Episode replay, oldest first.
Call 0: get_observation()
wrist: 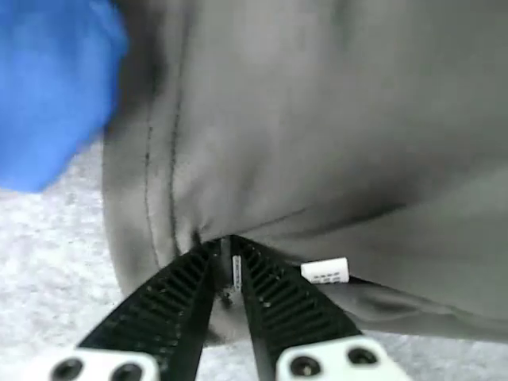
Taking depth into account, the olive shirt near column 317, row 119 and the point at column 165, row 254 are 0.07 metres apart.
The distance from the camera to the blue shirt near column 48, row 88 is 0.07 metres.
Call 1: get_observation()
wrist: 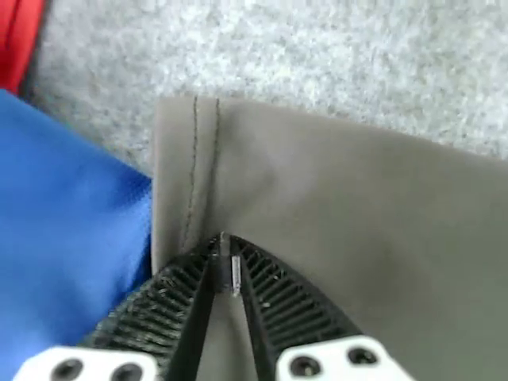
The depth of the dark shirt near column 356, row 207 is 0.12 metres.
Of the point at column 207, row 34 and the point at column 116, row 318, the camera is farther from the point at column 207, row 34.
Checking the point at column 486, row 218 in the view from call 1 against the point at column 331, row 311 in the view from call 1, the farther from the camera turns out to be the point at column 486, row 218 in the view from call 1.
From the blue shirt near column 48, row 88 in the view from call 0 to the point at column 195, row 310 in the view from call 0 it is 0.06 metres.
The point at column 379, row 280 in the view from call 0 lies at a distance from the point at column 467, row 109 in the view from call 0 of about 0.06 metres.
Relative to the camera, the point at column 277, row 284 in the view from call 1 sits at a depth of 0.10 metres.
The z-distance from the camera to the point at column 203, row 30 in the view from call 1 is 0.11 metres.
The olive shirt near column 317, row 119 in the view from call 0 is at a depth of 0.11 metres.
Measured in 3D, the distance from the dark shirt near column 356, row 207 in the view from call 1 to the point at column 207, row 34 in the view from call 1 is 0.07 metres.
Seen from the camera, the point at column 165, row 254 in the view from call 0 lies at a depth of 0.12 metres.
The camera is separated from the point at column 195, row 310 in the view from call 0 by 0.10 metres.
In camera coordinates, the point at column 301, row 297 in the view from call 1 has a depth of 0.09 metres.
